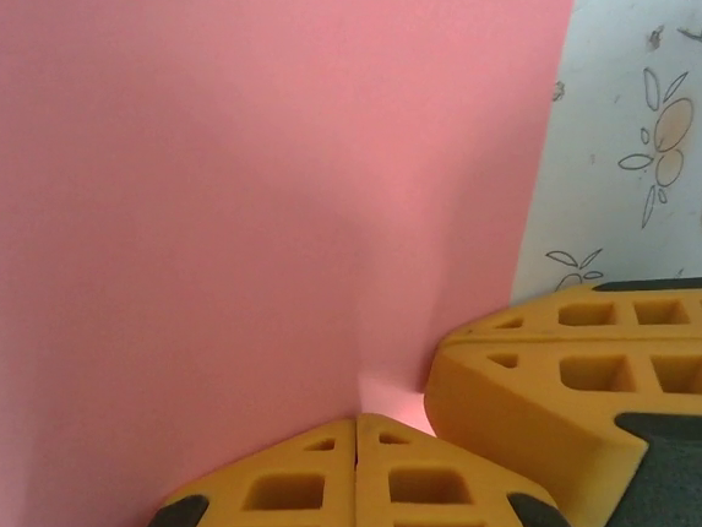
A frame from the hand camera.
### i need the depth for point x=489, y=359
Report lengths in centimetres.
Approximately 8.3 centimeters

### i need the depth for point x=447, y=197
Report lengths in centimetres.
Approximately 8.3 centimeters

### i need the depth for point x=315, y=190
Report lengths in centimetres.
Approximately 6.9 centimeters

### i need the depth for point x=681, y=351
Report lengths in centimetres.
Approximately 7.4 centimeters

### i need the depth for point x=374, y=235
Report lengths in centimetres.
Approximately 7.8 centimeters

